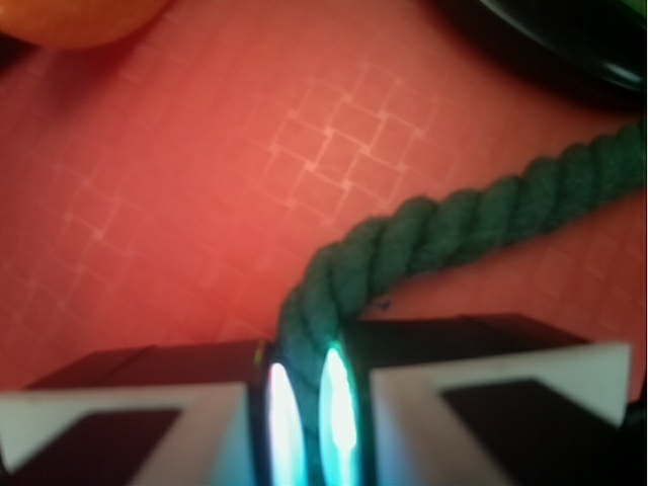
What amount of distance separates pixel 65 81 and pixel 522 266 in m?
0.104

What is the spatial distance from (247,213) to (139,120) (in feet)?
0.101

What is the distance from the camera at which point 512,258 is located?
0.062 meters

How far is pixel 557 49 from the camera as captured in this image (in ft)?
0.197

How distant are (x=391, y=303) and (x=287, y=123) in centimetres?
4.1

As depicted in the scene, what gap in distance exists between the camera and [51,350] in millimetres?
65

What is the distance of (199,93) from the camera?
0.068 m

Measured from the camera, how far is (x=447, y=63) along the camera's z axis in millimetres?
65

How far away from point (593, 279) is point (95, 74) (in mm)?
112

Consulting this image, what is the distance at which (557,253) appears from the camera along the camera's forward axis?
2.43 inches

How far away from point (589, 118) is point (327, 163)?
5.5cm

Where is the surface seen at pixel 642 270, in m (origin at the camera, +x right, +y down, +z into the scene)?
(0.068, 0.005, 0.060)

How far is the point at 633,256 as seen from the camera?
0.061 meters

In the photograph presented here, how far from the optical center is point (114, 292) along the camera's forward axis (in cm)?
6.5

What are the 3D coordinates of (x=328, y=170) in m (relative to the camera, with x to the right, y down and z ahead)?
(0.004, -0.015, 0.065)

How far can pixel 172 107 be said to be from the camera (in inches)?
2.67

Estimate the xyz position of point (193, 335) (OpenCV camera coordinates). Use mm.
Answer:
(-22, 17, 64)

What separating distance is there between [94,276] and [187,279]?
0.78 inches
